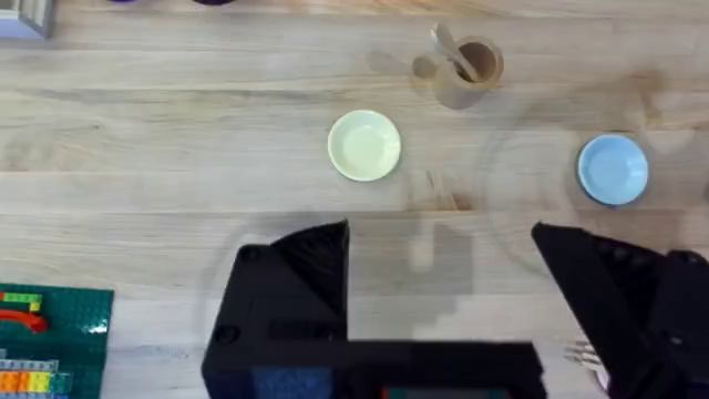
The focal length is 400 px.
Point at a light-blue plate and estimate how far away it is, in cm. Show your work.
Location: (614, 170)
Edges: (577, 170), (648, 170)
Size in pixels = 648 - 577 = 71 px
Physical size ≈ 8.1 cm
Depth = focal length × physical size / size in pixels = 400 × 8.1 / 71 = 45.6 cm
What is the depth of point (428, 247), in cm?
44.2
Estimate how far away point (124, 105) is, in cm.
44.4
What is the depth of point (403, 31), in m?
0.466
